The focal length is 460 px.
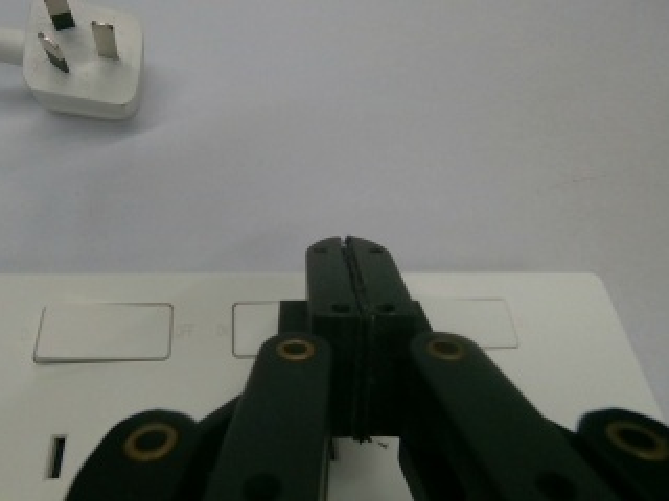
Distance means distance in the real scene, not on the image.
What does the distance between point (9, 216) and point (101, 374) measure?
0.08 m

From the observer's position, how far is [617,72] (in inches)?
9.41

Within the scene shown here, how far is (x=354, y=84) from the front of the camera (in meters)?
0.20

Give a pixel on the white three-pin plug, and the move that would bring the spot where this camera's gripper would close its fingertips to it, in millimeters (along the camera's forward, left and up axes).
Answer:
(78,69), offset (30, 86, 68)

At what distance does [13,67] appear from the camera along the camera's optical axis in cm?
16.7

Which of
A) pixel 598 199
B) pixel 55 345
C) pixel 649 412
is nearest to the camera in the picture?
pixel 55 345

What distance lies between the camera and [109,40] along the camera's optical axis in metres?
0.14

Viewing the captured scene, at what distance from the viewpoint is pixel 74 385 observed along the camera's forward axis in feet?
0.31

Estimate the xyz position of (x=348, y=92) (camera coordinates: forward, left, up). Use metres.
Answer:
(0.195, -0.005, 0.067)

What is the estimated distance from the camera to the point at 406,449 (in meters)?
0.08

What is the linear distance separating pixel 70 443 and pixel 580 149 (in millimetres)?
214

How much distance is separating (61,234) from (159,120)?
0.06 meters

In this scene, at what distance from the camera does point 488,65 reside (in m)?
0.22

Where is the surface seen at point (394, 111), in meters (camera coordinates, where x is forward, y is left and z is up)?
(0.194, -0.025, 0.059)

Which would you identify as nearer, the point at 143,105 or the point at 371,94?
the point at 143,105

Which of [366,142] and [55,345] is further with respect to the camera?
[366,142]

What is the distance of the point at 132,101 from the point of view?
6.05 inches

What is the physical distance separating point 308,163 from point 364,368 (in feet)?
0.35
